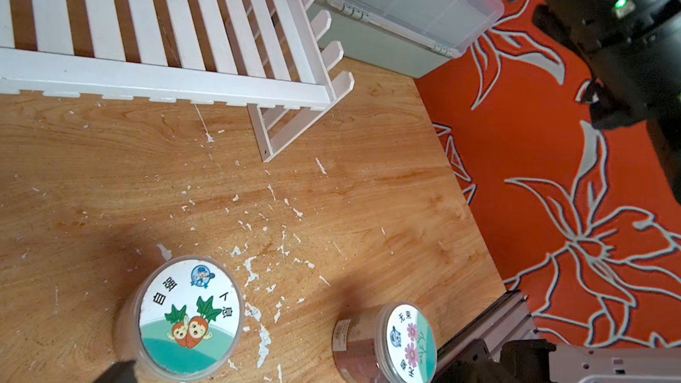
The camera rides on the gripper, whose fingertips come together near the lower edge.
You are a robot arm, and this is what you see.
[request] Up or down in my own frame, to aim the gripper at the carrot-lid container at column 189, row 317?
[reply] down
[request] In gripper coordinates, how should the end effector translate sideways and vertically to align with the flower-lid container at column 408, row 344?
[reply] right: 0.115 m, down: 0.229 m
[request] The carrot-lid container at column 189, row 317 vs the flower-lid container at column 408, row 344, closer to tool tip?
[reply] carrot-lid container
